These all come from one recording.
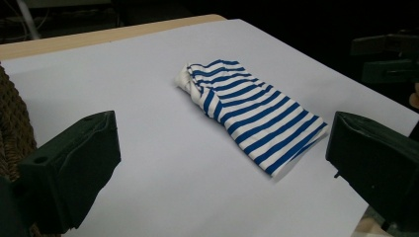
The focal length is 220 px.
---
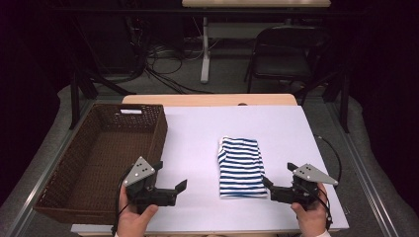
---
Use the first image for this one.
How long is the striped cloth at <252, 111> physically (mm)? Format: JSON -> {"value_mm": 206}
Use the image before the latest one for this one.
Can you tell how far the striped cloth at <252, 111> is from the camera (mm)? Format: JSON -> {"value_mm": 328}
